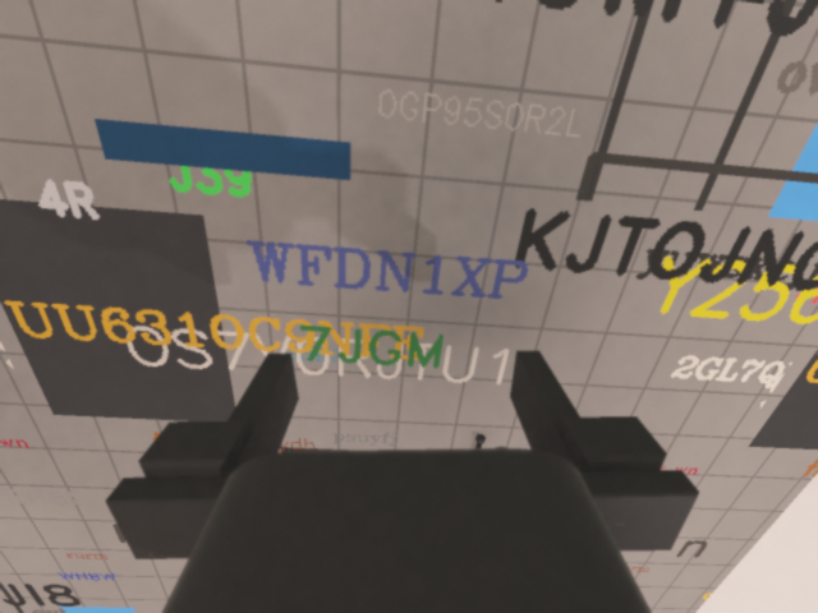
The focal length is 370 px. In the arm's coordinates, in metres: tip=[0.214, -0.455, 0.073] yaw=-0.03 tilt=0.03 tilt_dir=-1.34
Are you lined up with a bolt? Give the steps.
Bolt: at (479, 441)
Spot straight below the gripper: (403, 309)
Offset right in the picture: about 0.039 m
Offset up in the picture: about -0.075 m
Picture right, in the arm's axes = (cos(yaw), sin(yaw)) = (cos(-0.03), sin(-0.03)) = (1.000, -0.030)
Picture up, in the arm's axes = (-sin(yaw), cos(yaw)) = (0.030, 1.000)
Move = offset right * picture right + offset up * picture up = 0.039 * (1.000, -0.030) + (-0.075) * (0.030, 1.000) = (0.037, -0.076) m
New position = tip + move = (0.214, -0.455) + (0.037, -0.076) = (0.251, -0.531) m
Distance to move = sqrt(0.037^2 + (-0.076)^2) = 0.085 m
Lined up (within 0.02 m)? 0.085 >= 0.02, so no
